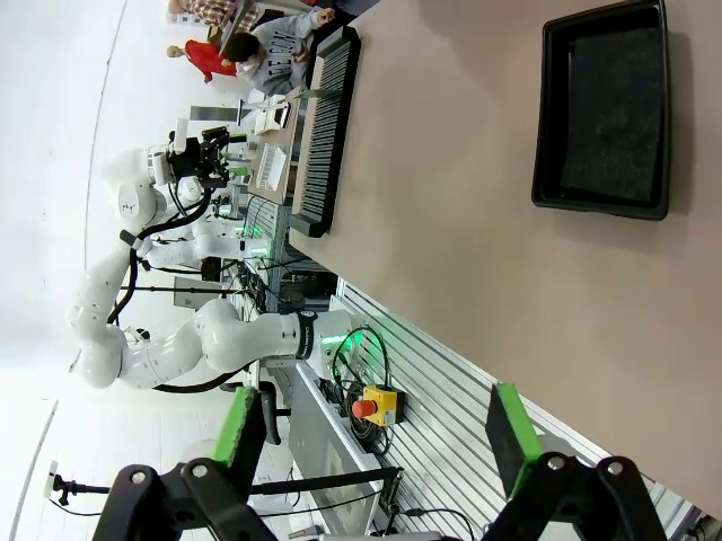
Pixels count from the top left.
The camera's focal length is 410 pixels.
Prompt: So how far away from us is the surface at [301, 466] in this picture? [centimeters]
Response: Approximately 127.5 cm.

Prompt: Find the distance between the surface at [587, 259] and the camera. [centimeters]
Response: Close to 31.8 cm.

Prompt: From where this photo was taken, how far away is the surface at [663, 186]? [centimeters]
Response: It's about 22.9 cm away.

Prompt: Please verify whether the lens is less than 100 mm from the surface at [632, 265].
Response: no

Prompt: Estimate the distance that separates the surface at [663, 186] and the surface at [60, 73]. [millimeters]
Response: About 5372 mm.

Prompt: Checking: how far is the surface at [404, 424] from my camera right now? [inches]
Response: I'd say 32.9 in.

